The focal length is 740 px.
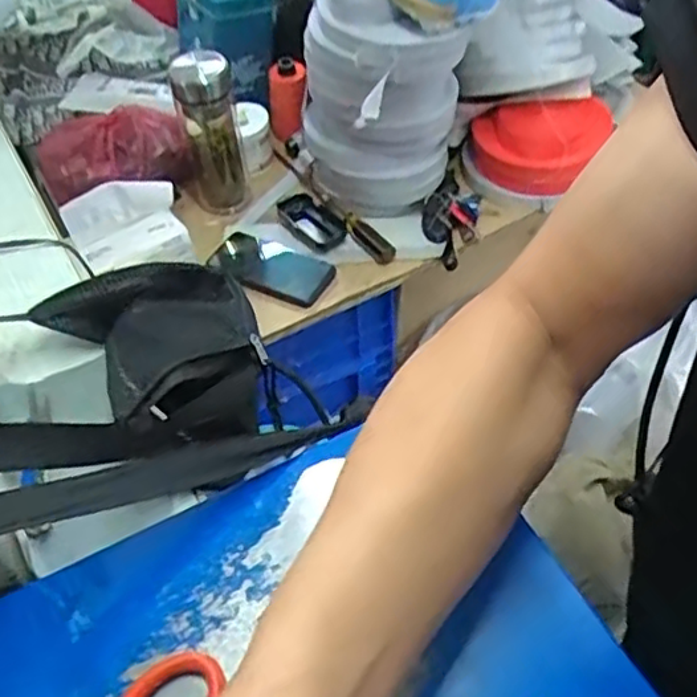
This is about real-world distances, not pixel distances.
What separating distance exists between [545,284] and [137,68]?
3.590 ft

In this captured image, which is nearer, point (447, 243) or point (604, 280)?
point (604, 280)

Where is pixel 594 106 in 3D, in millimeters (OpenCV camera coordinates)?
(341, -335, 1033)

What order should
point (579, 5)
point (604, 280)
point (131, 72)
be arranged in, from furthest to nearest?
point (131, 72) → point (579, 5) → point (604, 280)

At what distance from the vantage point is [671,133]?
0.965 ft

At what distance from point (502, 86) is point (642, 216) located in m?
0.90

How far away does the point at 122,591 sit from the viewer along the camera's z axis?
40.8 cm

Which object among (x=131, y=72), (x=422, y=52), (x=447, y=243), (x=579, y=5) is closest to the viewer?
(x=422, y=52)

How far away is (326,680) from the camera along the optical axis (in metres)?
0.25

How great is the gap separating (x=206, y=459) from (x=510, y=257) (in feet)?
2.85

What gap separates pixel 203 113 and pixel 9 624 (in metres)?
0.74

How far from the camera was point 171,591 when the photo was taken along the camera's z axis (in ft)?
1.30

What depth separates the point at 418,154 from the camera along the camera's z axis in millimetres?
1017

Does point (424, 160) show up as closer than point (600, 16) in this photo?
Yes

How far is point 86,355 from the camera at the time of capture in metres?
0.56

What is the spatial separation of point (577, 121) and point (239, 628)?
0.85m

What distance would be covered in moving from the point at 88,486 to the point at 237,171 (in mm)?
780

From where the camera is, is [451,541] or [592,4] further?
[592,4]

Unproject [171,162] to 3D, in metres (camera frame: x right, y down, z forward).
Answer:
(-0.256, -0.270, 1.078)

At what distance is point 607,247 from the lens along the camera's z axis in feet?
1.05

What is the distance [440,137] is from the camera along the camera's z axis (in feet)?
3.33

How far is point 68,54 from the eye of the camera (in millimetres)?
1304

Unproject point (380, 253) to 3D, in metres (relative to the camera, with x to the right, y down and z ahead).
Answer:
(0.042, -0.123, 0.965)
